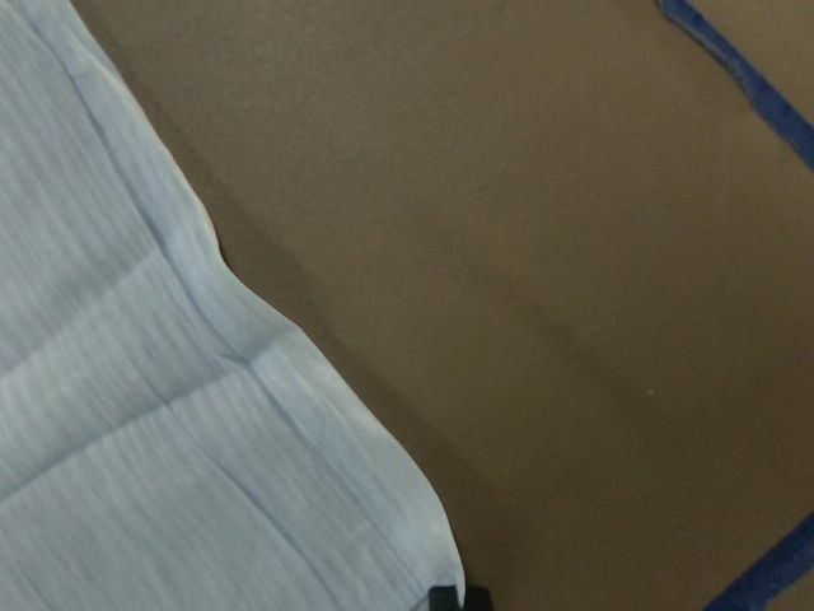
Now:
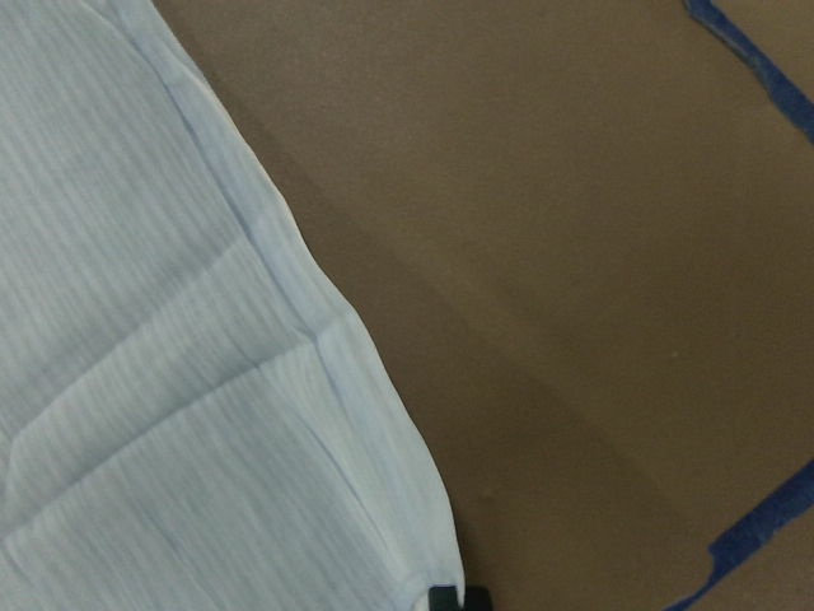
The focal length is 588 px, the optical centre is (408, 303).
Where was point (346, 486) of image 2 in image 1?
[268, 547]
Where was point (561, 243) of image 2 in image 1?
[521, 263]
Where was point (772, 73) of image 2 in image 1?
[753, 78]
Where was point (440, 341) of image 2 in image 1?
[383, 375]
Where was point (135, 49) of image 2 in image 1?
[38, 34]
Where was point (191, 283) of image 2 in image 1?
[92, 304]
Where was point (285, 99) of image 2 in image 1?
[210, 95]
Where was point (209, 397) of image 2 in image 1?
[107, 441]
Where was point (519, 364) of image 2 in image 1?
[473, 402]
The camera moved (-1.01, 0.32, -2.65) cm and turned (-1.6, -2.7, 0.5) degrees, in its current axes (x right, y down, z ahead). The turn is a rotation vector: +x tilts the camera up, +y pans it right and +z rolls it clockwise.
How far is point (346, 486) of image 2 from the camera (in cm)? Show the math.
Match in image 1: (268, 547)
Lens distortion: small
Without the rotation = (268, 547) rotated by (1.6, 2.7, -0.5) degrees = (300, 527)
Disparity in x = 300 − 346 = -46 px
Pixels from centre = 300 − 408 = -108 px
Depth = (focal length × move right − pixels from centre × move ahead) / disparity = (588 × (-1.01) − (-108) × (-2.65)) / (-46) = (-593.88 − 286.2) / (-46) = -880.08 / (-46) = 19.1 cm
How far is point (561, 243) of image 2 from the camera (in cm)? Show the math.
Match in image 1: (521, 263)
Lens distortion: small
Without the rotation = (521, 263) rotated by (1.6, 2.7, -0.5) degrees = (550, 245)
Disparity in x = 550 − 561 = -11 px
Pixels from centre = 550 − 408 = 142 px
Depth = (focal length × move right − pixels from centre × move ahead) / disparity = (588 × (-1.01) − 142 × (-2.65)) / (-11) = (-593.88 − (-376.3)) / (-11) = -217.58 / (-11) = 19.8 cm
